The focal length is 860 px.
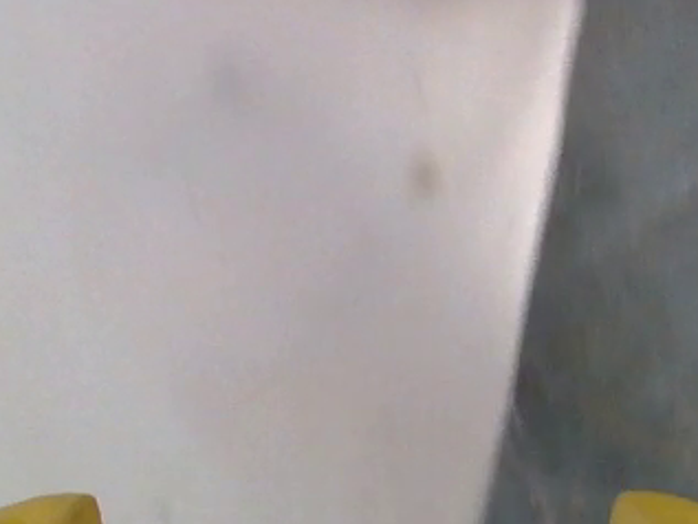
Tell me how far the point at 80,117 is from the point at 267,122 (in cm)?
4.6

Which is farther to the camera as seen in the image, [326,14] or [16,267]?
[16,267]

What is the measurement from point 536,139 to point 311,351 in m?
0.066

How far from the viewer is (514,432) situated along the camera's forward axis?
18.4cm

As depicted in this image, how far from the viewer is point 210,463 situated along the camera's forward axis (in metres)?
0.199

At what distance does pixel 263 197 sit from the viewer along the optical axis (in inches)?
7.49

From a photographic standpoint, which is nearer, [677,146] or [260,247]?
[677,146]

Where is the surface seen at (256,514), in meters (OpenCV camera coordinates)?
(-0.021, 0.057, 0.198)

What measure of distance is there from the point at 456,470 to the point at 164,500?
0.068 metres

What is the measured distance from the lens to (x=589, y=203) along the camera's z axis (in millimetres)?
176

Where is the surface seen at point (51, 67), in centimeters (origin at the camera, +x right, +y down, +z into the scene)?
(-7.0, -4.6, 20.0)

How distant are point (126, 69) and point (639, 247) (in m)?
0.120

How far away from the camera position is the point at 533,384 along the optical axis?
0.596ft

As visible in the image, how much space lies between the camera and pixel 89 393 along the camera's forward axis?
20.4 centimetres

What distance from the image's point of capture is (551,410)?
0.595 feet

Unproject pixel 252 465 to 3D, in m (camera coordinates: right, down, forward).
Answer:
(-0.022, 0.046, 0.197)

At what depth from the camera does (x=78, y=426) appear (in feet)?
0.675

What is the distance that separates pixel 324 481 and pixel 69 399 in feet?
0.210

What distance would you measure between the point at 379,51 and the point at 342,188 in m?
0.030

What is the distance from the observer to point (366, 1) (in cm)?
18.2
